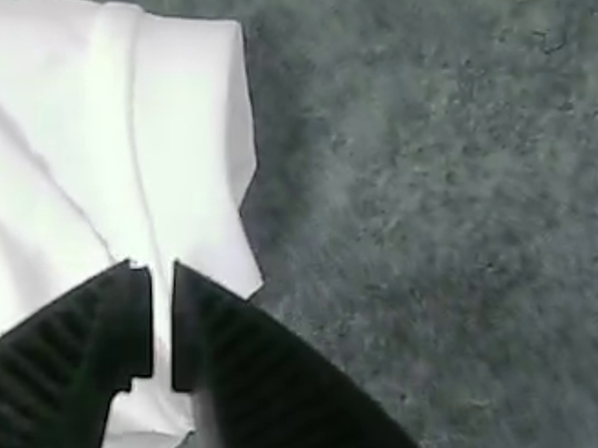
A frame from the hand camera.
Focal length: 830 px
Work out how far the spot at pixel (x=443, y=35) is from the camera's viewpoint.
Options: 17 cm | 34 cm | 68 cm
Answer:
17 cm
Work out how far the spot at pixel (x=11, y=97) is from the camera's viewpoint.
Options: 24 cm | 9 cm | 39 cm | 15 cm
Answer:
15 cm
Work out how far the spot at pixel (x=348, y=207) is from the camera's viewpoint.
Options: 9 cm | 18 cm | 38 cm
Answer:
18 cm
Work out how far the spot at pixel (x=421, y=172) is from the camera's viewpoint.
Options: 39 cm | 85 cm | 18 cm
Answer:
18 cm
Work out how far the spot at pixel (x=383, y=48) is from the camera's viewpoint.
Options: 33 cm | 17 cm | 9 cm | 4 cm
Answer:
17 cm
